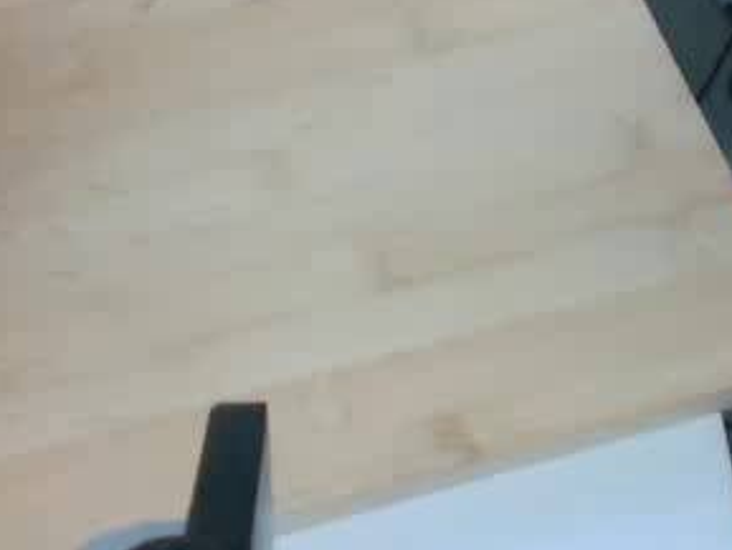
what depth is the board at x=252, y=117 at 58.5 centimetres, roughly.
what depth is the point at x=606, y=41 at 61.2 centimetres, roughly.
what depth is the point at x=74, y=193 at 56.5 centimetres, roughly.
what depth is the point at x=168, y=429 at 51.6 centimetres, roughly.
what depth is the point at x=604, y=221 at 56.7 centimetres, roughly.
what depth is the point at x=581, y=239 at 56.2 centimetres, roughly.
